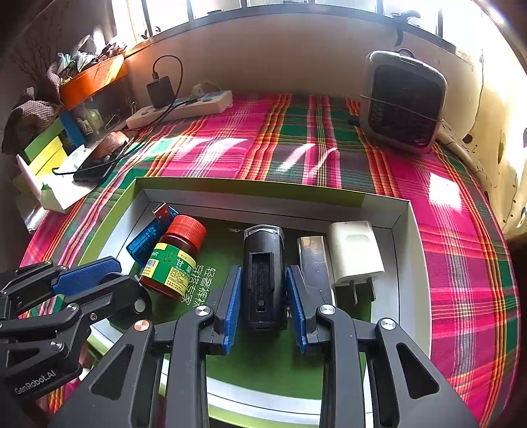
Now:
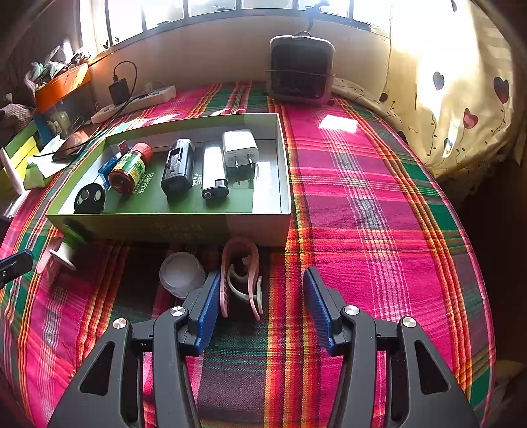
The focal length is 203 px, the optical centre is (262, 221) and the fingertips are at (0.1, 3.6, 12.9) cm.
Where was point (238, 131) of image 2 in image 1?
[354, 227]
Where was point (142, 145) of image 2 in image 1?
[188, 222]
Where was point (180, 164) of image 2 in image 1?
[274, 296]
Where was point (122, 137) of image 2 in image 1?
[160, 183]
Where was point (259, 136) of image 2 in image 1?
[374, 223]
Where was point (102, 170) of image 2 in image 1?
[132, 250]
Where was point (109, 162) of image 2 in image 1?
[140, 236]
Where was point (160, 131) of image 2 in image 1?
[223, 189]
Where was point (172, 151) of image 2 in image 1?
[255, 256]
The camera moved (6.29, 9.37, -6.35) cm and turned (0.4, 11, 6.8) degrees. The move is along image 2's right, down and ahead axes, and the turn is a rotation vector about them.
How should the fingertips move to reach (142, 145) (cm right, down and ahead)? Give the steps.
Same point in image 1: (188, 222)
Lens distortion: too large to triangulate
Estimated depth: about 18.6 cm
Right of the camera: about -13.3 cm
Down from the camera: about -8.4 cm
Offset = (right, down, depth) - fingertips = (-13.3, -8.4, 18.6) - (0.1, 3.6, 12.9) = (-13.4, -12.0, 5.7) cm
Between the fingers? no
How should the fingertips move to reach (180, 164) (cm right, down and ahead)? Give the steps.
Same point in image 1: (274, 296)
Lens distortion: small
With the camera's turn undone = (274, 296) rotated by (-0.4, -11, -6.8) degrees = (244, 298)
Shift in y = 298 - 164 = 134 px
Pixels from centre = 298 - 221 = 77 px
Depth = (focal length * move down - pixels from centre * move ahead) / shift = (203 * 9.37 - 77 * (-6.35)) / 134 = (1902.11 - (-488.95)) / 134 = 2391.06 / 134 = 17.8 cm
Right of the camera: about -7.8 cm
Down from the camera: about -5.4 cm
Offset = (right, down, depth) - fingertips = (-7.8, -5.4, 17.8) - (0.1, 3.6, 12.9) = (-7.9, -9.0, 4.9) cm
Between the fingers? no
